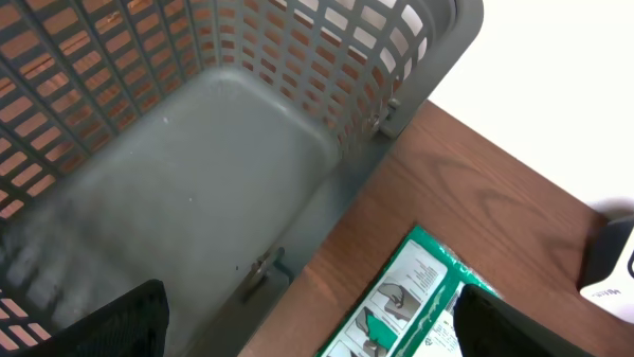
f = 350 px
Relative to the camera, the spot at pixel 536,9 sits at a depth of 0.387 m.
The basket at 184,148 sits 0.440 m from the camera.
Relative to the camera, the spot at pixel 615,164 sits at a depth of 0.465 m.
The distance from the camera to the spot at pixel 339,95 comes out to 0.408 m.
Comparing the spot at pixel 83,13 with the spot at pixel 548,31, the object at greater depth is the spot at pixel 548,31.
